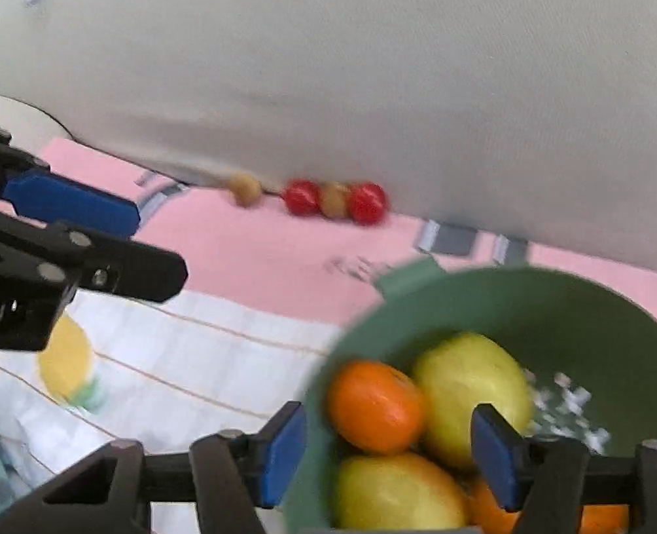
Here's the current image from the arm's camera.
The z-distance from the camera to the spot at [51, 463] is 26.0 cm.
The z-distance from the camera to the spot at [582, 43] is 24.0 cm.
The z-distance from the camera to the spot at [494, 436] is 9.9 cm.
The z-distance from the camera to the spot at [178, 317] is 31.4 cm.
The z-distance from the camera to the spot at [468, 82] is 28.3 cm.
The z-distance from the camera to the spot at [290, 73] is 33.3 cm.
